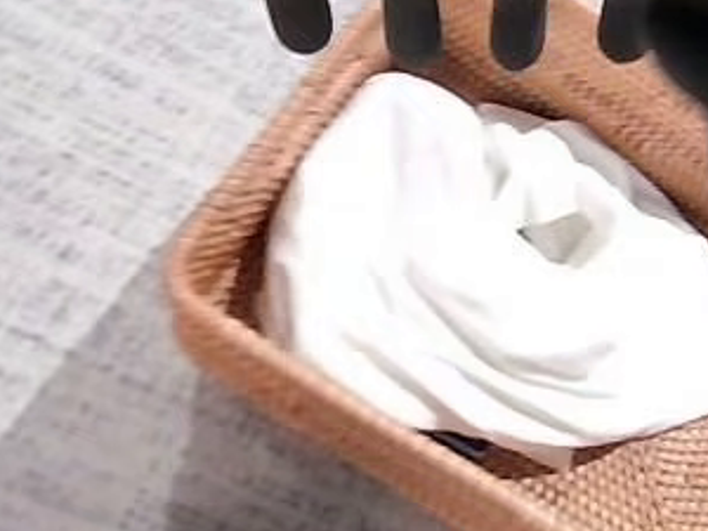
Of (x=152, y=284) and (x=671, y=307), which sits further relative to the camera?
(x=152, y=284)

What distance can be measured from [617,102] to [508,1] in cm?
32.3

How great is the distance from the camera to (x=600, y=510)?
1.387 feet

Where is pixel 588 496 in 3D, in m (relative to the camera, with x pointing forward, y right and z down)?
(0.426, 0.141, 0.140)

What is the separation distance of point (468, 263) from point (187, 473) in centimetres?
26.8

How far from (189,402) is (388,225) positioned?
228 millimetres

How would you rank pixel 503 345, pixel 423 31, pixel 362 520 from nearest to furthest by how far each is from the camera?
pixel 423 31 < pixel 503 345 < pixel 362 520

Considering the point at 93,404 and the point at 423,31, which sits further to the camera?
the point at 93,404

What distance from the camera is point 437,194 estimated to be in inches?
16.20

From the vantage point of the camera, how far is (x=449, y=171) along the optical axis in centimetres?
41.7

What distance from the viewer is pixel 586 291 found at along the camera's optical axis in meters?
0.406

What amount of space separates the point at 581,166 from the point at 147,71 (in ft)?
1.203

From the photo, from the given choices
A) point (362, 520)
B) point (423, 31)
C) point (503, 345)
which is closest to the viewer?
point (423, 31)

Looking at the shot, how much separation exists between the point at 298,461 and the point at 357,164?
0.237 metres

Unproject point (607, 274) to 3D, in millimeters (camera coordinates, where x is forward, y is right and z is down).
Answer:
(418, 149, 5)

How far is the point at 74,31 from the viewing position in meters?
0.641

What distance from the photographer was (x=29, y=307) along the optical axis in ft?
1.848

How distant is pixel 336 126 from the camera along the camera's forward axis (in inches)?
16.77

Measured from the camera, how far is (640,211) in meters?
0.449

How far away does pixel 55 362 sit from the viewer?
0.551 meters

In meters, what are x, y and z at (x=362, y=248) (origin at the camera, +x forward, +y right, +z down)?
(0.403, 0.005, -0.009)

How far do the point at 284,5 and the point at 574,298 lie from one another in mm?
288

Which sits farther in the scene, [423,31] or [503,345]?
[503,345]
